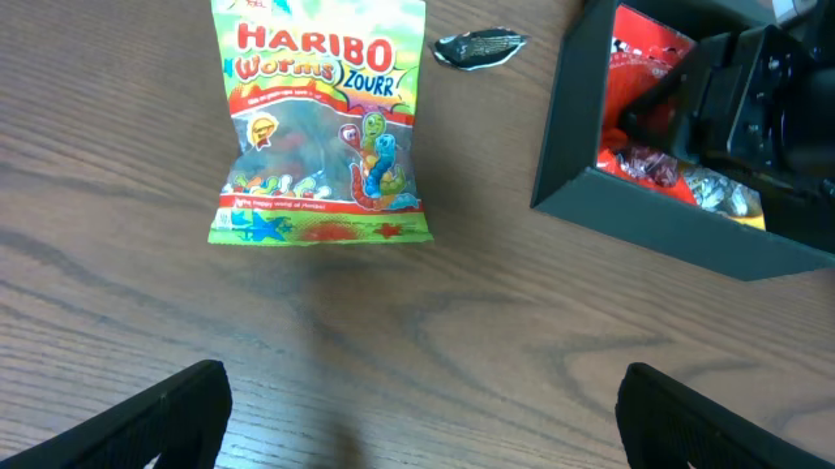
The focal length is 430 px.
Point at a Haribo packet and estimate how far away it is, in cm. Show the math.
Pixel: (320, 56)
Opposite edges: (234, 122), (412, 122)
Apparent span = 412 - 234 = 178 px
Physical span ≈ 12.4 cm
Distance = focal length · physical span / apparent span = 430 · 12.4 / 178 = 30.0 cm
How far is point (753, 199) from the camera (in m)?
0.336
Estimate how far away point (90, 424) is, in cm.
6.5
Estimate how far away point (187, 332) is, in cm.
26.2
